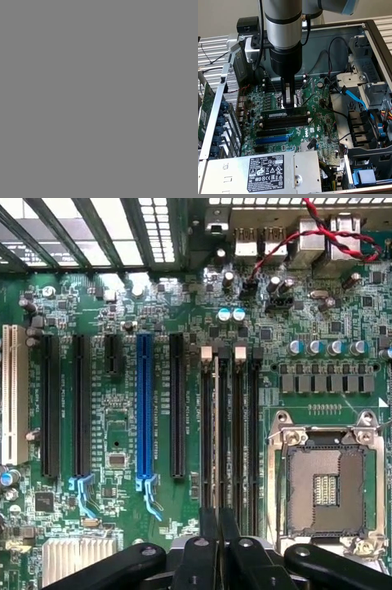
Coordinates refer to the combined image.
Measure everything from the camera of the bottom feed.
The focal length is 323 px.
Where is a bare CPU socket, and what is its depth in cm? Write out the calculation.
Pixel: (326, 479)
Edge pixels: (325, 446), (325, 536)
Apparent size = 536 - 446 = 90 px
Physical size ≈ 5.8 cm
Distance from the camera = focal length * physical size / apparent size = 323 * 5.8 / 90 = 20.8 cm
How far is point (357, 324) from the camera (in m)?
0.21
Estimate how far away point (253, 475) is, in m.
0.21
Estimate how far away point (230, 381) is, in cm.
20.7
